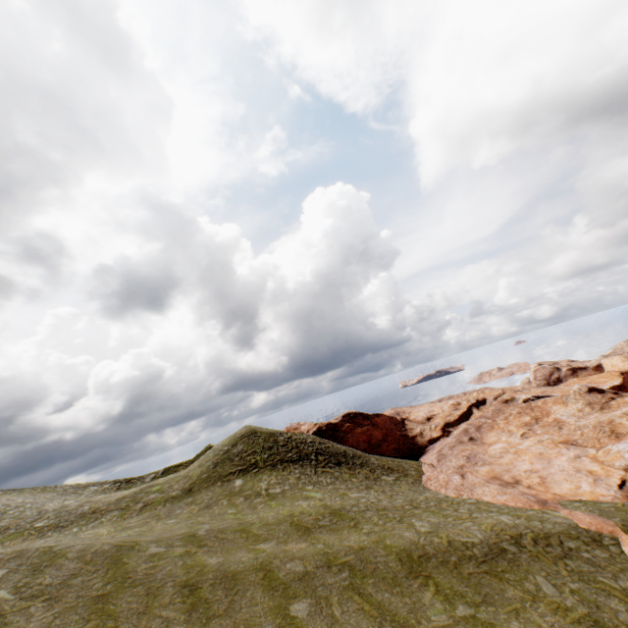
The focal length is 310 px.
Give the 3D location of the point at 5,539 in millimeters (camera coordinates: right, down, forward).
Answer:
(-26045, 19005, 26500)

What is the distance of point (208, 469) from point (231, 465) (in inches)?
102

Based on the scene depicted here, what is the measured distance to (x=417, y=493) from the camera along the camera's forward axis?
28141 millimetres

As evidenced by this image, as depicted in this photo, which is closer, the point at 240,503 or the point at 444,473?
the point at 240,503

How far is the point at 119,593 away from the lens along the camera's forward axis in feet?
41.7

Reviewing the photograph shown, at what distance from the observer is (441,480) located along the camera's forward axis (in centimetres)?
2953

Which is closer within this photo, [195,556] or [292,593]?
[292,593]

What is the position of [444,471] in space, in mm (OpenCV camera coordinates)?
(12694, 15376, 30656)

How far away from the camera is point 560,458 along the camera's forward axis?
28.1 metres

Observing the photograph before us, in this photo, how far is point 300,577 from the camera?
13781mm

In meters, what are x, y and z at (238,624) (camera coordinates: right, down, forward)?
(-2.67, 11.03, 11.15)

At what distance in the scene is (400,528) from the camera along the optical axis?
61.5 ft

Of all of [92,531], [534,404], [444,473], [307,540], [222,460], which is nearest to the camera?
[307,540]

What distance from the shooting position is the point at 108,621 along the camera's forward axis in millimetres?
11258

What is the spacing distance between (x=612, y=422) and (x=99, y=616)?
40140 millimetres

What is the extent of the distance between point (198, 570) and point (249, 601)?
3517 millimetres

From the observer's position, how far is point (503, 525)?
18.0 meters

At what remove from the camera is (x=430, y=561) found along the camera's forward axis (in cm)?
1471

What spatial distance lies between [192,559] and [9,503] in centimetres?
3469

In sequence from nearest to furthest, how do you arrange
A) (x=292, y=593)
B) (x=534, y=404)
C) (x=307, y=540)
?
(x=292, y=593) < (x=307, y=540) < (x=534, y=404)

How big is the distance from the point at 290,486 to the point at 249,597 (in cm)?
1797

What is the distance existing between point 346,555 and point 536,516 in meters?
12.5

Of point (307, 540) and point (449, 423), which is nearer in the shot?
point (307, 540)
